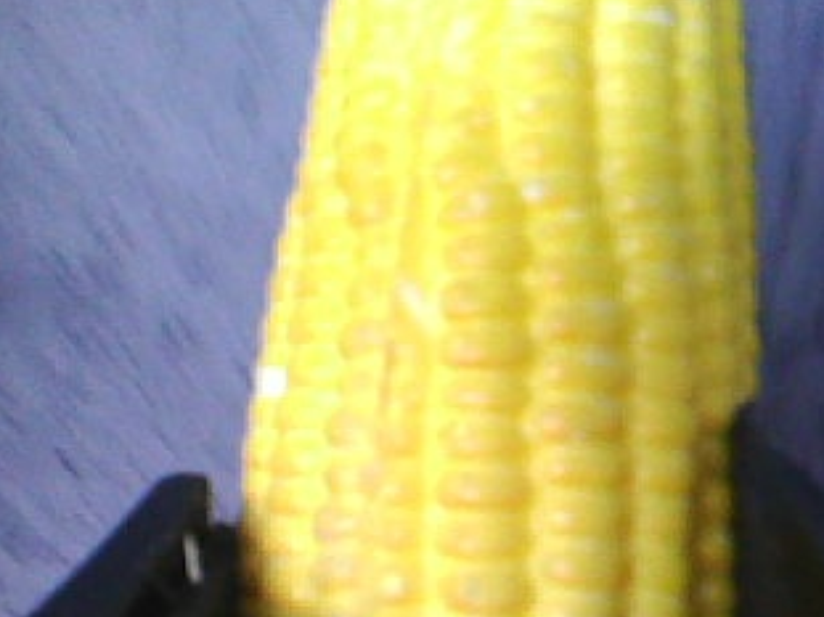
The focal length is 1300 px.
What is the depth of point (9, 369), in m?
0.244
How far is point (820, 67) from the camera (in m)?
0.236
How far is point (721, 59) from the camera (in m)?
0.118
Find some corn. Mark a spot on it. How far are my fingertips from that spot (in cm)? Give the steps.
Where the fingertips would meet: pixel (483, 565), depth ≈ 11.7 cm
Corn: pixel (507, 364), depth ≈ 9.5 cm
Ahead = object depth - fingertip depth = 9.5 - 11.7 = -2.2 cm
Right of the fingertips ≈ 0.1 cm
Down from the fingertips ≈ -2.1 cm
Distance = sqrt(ahead^2 + right^2 + down^2) = sqrt((-2.2)^2 + 0.1^2 + (-2.1)^2) = 3.0 cm
